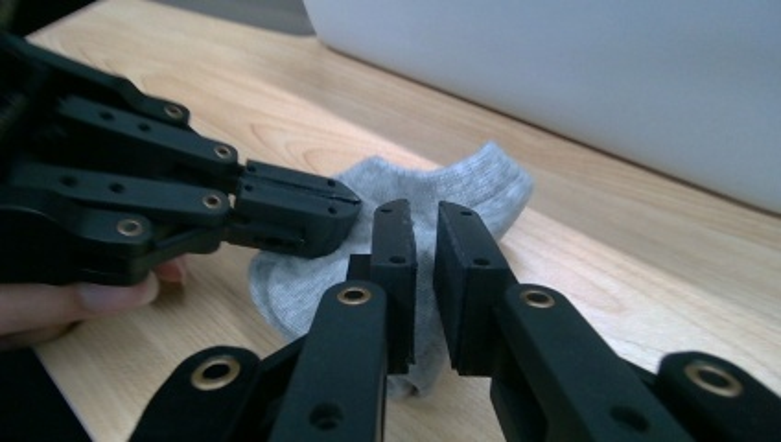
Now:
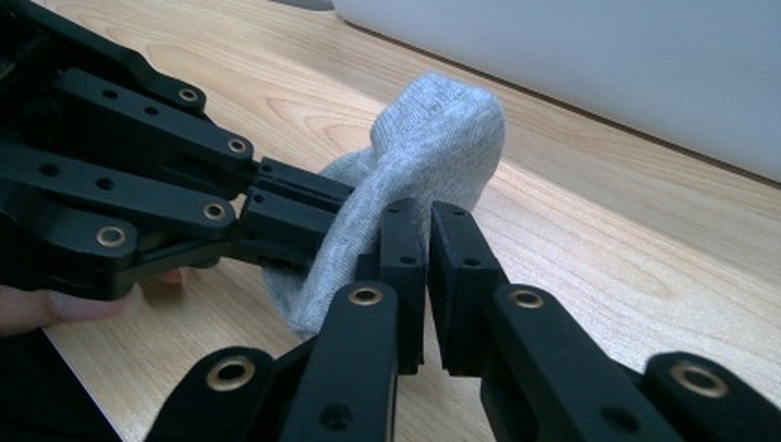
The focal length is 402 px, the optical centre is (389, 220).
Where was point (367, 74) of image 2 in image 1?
[346, 99]
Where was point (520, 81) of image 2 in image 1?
[489, 103]
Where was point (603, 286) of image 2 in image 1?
hidden
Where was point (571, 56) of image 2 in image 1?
[533, 80]
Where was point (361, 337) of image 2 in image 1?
on the gripper
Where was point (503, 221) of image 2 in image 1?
hidden
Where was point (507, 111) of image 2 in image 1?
[477, 132]
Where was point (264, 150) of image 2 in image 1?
hidden
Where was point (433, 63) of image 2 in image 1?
[410, 86]
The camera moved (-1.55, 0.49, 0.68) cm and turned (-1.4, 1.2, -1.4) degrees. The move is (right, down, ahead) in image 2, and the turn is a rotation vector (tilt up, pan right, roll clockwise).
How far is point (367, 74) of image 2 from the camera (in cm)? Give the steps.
In image 1: (346, 99)
Lens distortion: small
Corrected for the turn = (346, 99) rotated by (1.4, -1.2, 1.4) degrees = (340, 87)
Shift in x = 340 - 367 = -27 px
Pixels from centre = 340 - 389 = -49 px
Depth = (focal length * move right - pixels from centre * move ahead) / shift = (402 * (-1.55) - (-49) * 0.68) / (-27) = (-623.1 - (-33.32)) / (-27) = -589.78 / (-27) = 21.8 cm
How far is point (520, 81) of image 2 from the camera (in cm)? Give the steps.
In image 1: (489, 103)
Lens distortion: small
Corrected for the turn = (489, 103) rotated by (1.4, -1.2, 1.4) degrees = (484, 95)
Shift in x = 484 - 520 = -36 px
Pixels from centre = 484 - 389 = 95 px
Depth = (focal length * move right - pixels from centre * move ahead) / shift = (402 * (-1.55) - 95 * 0.68) / (-36) = (-623.1 - 64.6) / (-36) = -687.7 / (-36) = 19.1 cm
